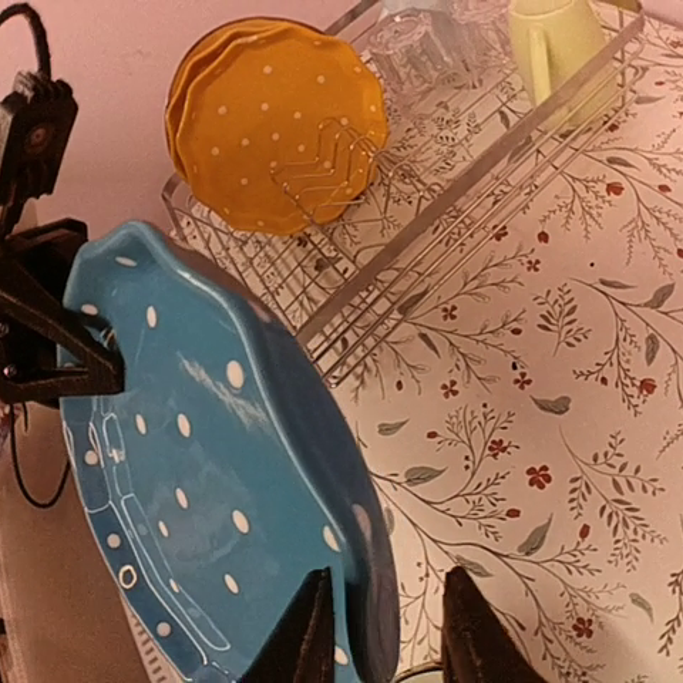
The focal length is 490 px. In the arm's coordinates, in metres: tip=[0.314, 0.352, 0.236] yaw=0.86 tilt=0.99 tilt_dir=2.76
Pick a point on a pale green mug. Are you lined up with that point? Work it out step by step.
Pale green mug: at (557, 34)
Spot straight below the gripper: (387, 587)
Offset right in the picture ≈ 0.094 m
Offset up in the picture ≈ 0.323 m
Picture right, in the arm's axes = (cos(yaw), sin(yaw)) = (cos(0.86), sin(0.86)) = (0.652, 0.758)
Picture up, in the arm's axes = (-sin(yaw), cos(yaw)) = (-0.758, 0.652)
Move = offset right × picture right + offset up × picture up = 0.094 × (0.652, 0.758) + 0.323 × (-0.758, 0.652) = (-0.184, 0.282) m
Goal = tip + move = (0.314, 0.352) + (-0.184, 0.282) = (0.130, 0.634) m
Distance to move = √((-0.184)² + 0.282²) = 0.337 m
Lined up (within 0.02 m)? 0.337 ≥ 0.02, so no
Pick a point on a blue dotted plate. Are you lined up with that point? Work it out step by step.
Blue dotted plate: at (225, 484)
Spot straight below the gripper: (387, 587)
Offset right in the picture ≈ -0.057 m
Offset up in the picture ≈ 0.028 m
Picture right, in the arm's axes = (cos(yaw), sin(yaw)) = (cos(0.86), sin(0.86)) = (0.652, 0.758)
Picture up, in the arm's axes = (-sin(yaw), cos(yaw)) = (-0.758, 0.652)
Move = offset right × picture right + offset up × picture up = -0.057 × (0.652, 0.758) + 0.028 × (-0.758, 0.652) = (-0.058, -0.025) m
Goal = tip + move = (0.314, 0.352) + (-0.058, -0.025) = (0.256, 0.327) m
Distance to move = √((-0.058)² + (-0.025)²) = 0.063 m
Lined up (within 0.02 m)? 0.063 ≥ 0.02, so no
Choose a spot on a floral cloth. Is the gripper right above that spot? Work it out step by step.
Floral cloth: at (595, 426)
Spot straight below the gripper: (387, 587)
Offset right in the picture ≈ 0.042 m
Offset up in the picture ≈ 0.083 m
Picture right, in the arm's axes = (cos(yaw), sin(yaw)) = (cos(0.86), sin(0.86)) = (0.652, 0.758)
Picture up, in the arm's axes = (-sin(yaw), cos(yaw)) = (-0.758, 0.652)
Move = offset right × picture right + offset up × picture up = 0.042 × (0.652, 0.758) + 0.083 × (-0.758, 0.652) = (-0.036, 0.086) m
Goal = tip + move = (0.314, 0.352) + (-0.036, 0.086) = (0.278, 0.438) m
Distance to move = √((-0.036)² + 0.086²) = 0.093 m
Lined up (within 0.02 m)? 0.093 ≥ 0.02, so no
